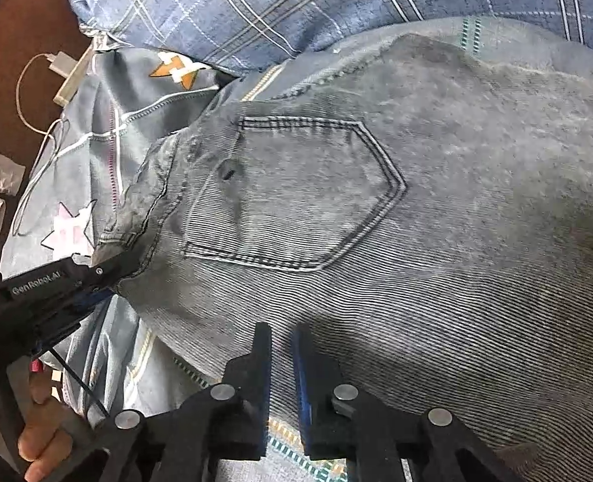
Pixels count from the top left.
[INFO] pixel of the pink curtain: Not found
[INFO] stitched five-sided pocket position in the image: (297,192)
